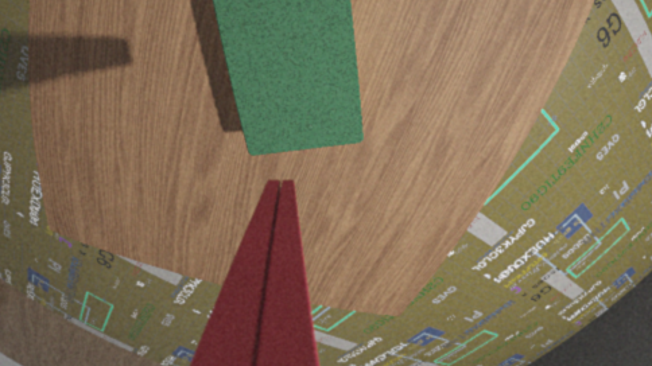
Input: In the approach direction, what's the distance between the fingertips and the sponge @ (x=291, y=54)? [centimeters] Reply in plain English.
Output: To be level with the sponge @ (x=291, y=54), the gripper must still advance 10.7 centimeters.
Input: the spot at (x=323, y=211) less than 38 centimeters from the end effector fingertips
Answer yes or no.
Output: yes
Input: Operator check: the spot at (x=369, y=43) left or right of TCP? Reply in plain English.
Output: From the hand's current position, the spot at (x=369, y=43) is to the right.
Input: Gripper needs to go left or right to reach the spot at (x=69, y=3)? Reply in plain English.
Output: Relative to the gripper, the spot at (x=69, y=3) is on the left.
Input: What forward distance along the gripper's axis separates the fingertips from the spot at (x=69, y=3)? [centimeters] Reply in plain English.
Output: In the pointing direction, the distance still to close between the jaws and the spot at (x=69, y=3) is 14.1 centimeters.
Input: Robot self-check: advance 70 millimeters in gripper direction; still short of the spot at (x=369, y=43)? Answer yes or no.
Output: yes
